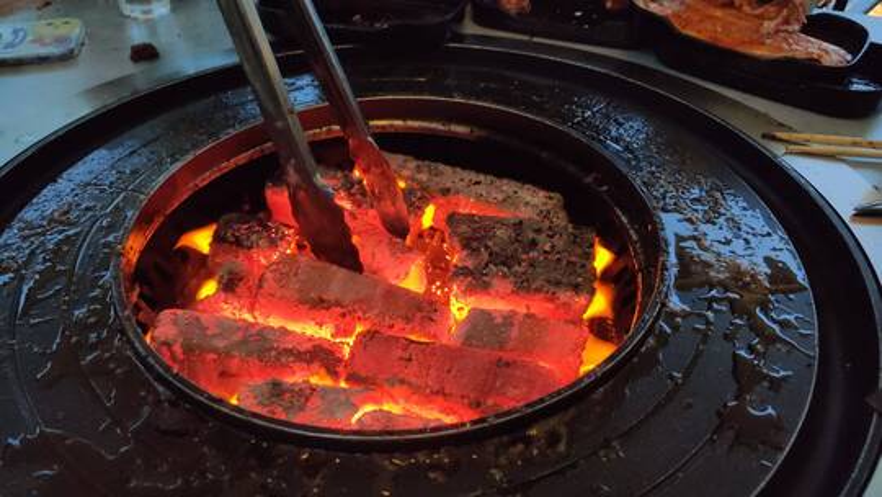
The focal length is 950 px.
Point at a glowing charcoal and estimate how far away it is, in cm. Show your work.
Position in the image: (448, 371)
Edge pixels: (350, 355), (559, 386)
Size in the image = √((559 − 350)² + (386 − 355)²) = 211 px
True size ≈ 10.1 cm
Distance = focal length × true size ÷ size in the image = 950 × 10.1 ÷ 211 = 45.5 cm
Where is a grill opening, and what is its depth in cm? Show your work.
Position in the image: (392, 311)
Edge pixels: (128, 296), (657, 272)
Size in the image = √((657 − 128)² + (296 − 272)²) = 530 px
True size ≈ 28.5 cm
Distance = focal length × true size ÷ size in the image = 950 × 28.5 ÷ 530 = 51.1 cm
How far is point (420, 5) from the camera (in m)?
0.661
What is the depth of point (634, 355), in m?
0.430
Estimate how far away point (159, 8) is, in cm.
69.2
